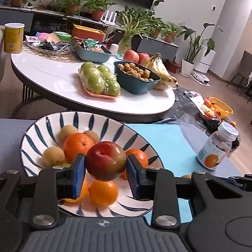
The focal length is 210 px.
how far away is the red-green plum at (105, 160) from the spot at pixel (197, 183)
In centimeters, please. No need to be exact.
6 centimeters
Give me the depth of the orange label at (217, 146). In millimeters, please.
355 millimeters
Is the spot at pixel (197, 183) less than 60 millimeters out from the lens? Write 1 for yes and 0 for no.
0
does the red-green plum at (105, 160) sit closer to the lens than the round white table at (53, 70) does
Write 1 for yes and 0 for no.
1
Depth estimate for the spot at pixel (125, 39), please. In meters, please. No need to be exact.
1.19 meters
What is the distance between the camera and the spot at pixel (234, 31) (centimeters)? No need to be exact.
372 centimeters
